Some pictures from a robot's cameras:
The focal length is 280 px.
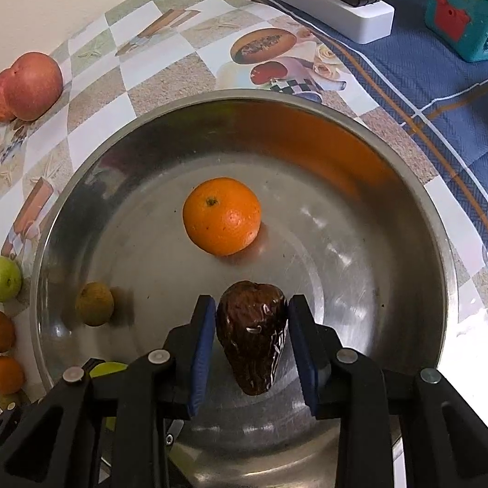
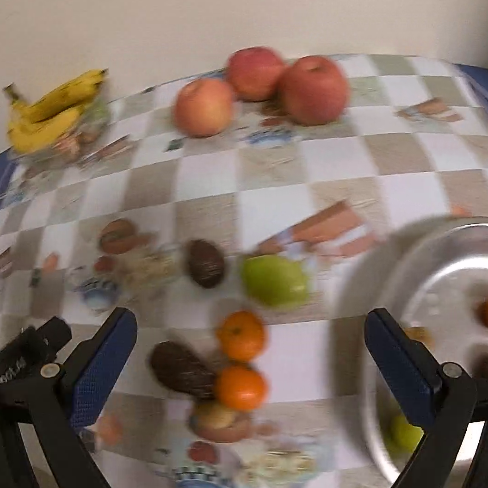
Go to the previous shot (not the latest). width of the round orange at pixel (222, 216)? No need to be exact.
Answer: 4 cm.
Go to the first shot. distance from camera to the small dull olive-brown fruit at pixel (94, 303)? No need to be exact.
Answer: 14 cm.
